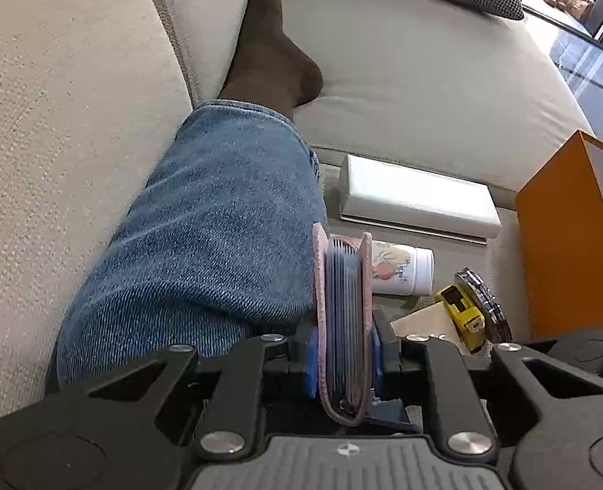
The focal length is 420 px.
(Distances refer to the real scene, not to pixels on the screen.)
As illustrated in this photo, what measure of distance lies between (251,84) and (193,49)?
72mm

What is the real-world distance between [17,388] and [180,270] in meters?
0.09

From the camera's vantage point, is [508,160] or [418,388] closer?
[418,388]

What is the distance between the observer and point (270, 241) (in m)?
0.23

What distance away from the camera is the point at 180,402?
8.2cm

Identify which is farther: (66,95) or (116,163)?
(116,163)

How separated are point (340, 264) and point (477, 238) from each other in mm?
288

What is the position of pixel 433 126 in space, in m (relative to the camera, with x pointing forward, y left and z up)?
(0.467, -0.155, 0.140)

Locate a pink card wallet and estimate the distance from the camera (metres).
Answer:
(343,323), 0.133 metres

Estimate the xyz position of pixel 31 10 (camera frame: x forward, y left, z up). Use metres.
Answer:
(0.162, 0.147, 0.118)

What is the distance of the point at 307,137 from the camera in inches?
16.65

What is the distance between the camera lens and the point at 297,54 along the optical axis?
17.80 inches

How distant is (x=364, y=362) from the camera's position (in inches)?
4.93

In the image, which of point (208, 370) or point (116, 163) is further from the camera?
point (116, 163)

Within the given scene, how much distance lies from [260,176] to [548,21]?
10.129 feet

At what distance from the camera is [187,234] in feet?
0.65

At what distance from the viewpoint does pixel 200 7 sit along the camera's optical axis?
0.34 metres

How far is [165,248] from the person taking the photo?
7.57 inches

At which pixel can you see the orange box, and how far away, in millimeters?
[570,250], 310 millimeters
